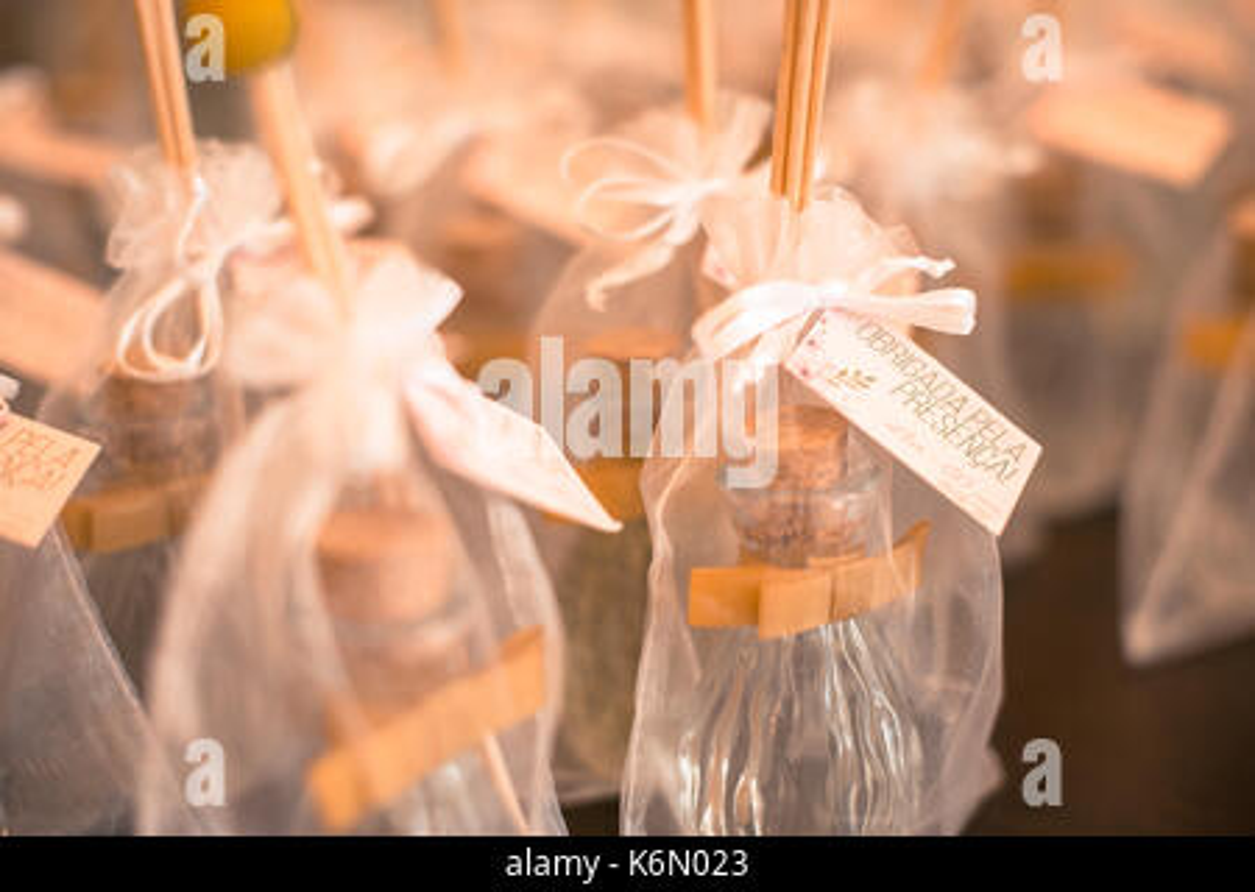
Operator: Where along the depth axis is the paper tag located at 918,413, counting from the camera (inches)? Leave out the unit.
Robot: 16.4
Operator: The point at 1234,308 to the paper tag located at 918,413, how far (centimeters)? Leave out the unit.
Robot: 18.2
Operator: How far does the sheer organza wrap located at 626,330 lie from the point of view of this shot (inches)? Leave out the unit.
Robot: 18.8
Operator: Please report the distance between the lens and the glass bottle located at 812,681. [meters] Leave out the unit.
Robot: 0.431
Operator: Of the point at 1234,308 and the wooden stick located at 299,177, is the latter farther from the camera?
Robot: nope
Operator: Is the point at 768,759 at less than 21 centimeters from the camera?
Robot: nope
